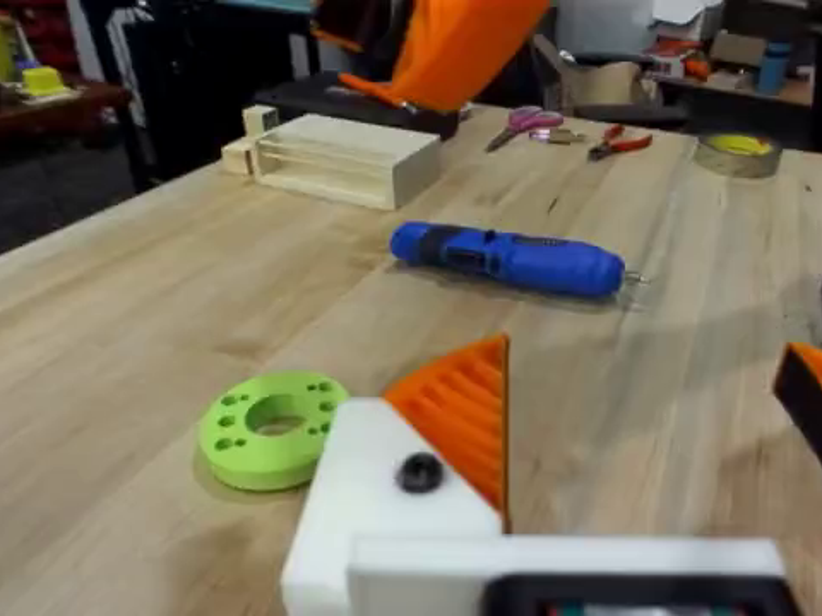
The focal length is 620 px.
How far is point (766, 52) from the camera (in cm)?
189.6
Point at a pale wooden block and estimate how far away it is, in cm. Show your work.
Pixel: (348, 158)
Edges: (254, 146), (435, 177)
Size in the image = sqrt((435 - 254)**2 + (177 - 146)**2) = 184 px
Real size ~ 20.8 cm
Depth = focal length * real size / size in the image = 620 * 20.8 / 184 = 70.1 cm
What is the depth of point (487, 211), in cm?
67.8
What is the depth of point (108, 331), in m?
0.47
